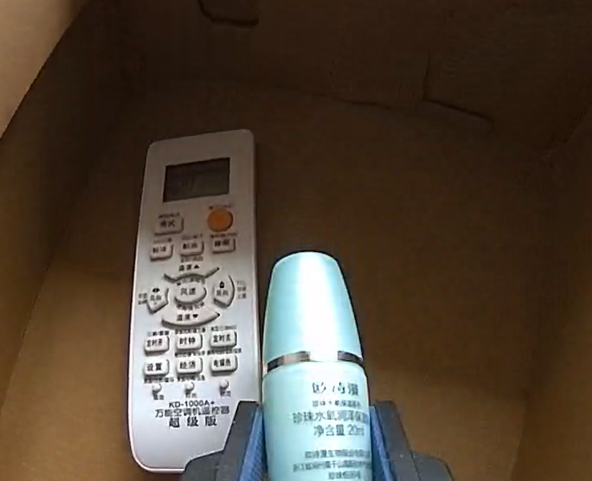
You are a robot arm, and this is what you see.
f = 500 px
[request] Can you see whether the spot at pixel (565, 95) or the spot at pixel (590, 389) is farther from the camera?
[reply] spot at pixel (565, 95)
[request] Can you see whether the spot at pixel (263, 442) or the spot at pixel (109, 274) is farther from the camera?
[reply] spot at pixel (109, 274)
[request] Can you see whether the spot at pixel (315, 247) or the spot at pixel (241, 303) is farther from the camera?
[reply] spot at pixel (315, 247)
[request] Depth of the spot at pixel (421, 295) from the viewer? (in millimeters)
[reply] 187
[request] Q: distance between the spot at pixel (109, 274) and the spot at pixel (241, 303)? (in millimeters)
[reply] 68
